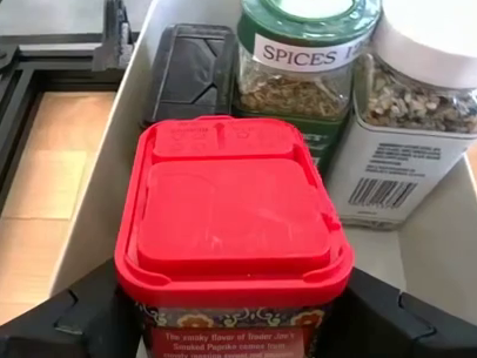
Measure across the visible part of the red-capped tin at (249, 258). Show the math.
Actual size ~ 4.5 cm
Edges: (114, 258), (353, 258)
Apparent size = 353 - 114 = 239 px
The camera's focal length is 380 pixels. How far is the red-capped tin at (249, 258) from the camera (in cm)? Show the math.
Depth = focal length * actual size / apparent size = 380 * 4.5 / 239 = 7.2 cm
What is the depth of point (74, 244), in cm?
12.4
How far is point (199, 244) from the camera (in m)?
0.072
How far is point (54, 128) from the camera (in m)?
0.240
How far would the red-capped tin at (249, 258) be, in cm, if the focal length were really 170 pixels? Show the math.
Depth = focal length * actual size / apparent size = 170 * 4.5 / 239 = 3.2 cm
